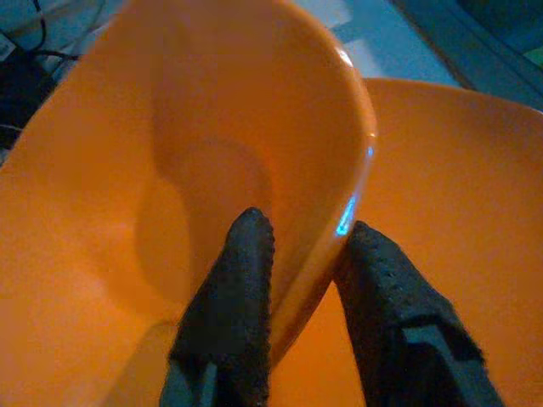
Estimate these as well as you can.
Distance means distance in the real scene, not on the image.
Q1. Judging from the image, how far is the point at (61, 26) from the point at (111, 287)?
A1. Approx. 426 millimetres.

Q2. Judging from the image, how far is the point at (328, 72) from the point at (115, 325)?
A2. Approx. 153 millimetres.

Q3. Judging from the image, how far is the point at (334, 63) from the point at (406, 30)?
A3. Approx. 202 millimetres.

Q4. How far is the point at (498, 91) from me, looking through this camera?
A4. Approx. 187 millimetres.

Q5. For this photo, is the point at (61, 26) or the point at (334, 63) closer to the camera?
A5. The point at (334, 63).

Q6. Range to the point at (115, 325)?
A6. Approx. 169 millimetres.

